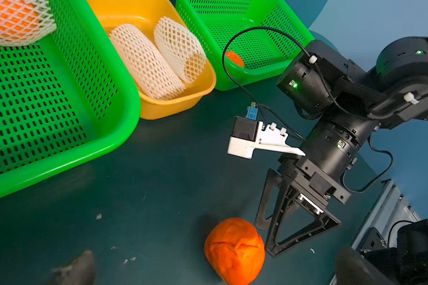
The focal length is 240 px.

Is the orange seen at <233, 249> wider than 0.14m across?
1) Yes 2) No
2)
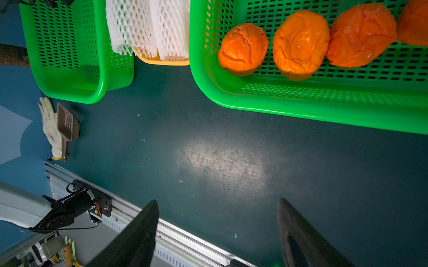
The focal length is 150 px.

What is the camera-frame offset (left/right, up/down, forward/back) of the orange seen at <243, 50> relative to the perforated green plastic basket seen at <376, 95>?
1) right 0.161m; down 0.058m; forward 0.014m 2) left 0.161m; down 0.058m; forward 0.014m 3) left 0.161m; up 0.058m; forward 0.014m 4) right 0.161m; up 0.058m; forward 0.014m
3)
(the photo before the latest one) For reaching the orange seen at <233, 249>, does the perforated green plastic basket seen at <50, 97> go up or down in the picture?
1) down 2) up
1)
